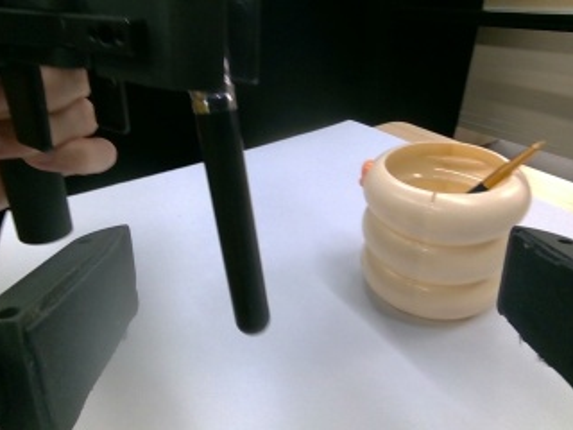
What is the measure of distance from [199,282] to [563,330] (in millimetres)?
282

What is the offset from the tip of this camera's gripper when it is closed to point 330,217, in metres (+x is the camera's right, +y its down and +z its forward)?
(0.037, -0.004, 0.280)

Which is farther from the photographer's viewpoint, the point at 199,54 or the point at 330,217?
the point at 330,217

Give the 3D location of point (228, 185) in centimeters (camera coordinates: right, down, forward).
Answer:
(-1.6, -0.8, 11.0)

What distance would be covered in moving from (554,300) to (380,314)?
0.209 m

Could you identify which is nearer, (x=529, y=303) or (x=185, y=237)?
(x=529, y=303)

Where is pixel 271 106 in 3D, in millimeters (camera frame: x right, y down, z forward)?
(-34, -244, 875)

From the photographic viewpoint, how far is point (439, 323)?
269 millimetres

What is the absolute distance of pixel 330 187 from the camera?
0.446m

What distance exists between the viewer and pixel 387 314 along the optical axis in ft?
0.919

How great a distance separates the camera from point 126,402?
23.7cm

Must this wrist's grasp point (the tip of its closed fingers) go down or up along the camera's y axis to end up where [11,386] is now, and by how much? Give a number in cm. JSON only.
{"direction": "down", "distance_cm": 1.9}

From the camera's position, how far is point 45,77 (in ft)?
0.474

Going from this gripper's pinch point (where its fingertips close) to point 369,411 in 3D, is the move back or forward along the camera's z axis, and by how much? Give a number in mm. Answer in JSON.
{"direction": "forward", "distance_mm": 108}

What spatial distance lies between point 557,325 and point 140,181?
0.491 meters

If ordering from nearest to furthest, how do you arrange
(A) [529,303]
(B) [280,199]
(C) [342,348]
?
(A) [529,303], (C) [342,348], (B) [280,199]

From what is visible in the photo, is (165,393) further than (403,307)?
No

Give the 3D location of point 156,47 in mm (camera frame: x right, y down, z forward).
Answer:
(-31, -40, 93)

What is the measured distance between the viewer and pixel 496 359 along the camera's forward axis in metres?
0.242

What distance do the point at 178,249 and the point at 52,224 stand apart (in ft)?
0.628

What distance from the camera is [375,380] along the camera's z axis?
0.236 meters

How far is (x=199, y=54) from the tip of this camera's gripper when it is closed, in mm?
57

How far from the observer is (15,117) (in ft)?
0.413

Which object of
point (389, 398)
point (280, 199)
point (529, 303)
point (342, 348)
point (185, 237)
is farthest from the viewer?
point (280, 199)

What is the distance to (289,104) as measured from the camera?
904 millimetres

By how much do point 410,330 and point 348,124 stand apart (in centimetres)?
41.3
